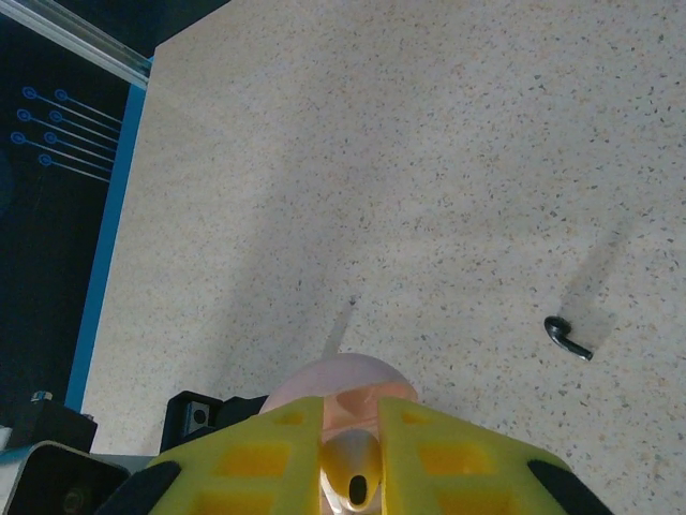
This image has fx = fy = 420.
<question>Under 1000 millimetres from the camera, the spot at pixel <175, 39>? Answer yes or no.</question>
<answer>Yes.</answer>
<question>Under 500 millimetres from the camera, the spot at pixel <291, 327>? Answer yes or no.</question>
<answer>Yes.</answer>
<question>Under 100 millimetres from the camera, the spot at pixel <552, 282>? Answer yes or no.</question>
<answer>No.</answer>
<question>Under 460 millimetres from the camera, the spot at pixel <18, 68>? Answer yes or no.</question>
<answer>No.</answer>
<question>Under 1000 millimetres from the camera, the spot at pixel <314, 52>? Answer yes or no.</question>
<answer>Yes.</answer>
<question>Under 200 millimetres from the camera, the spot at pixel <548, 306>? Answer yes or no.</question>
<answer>No.</answer>
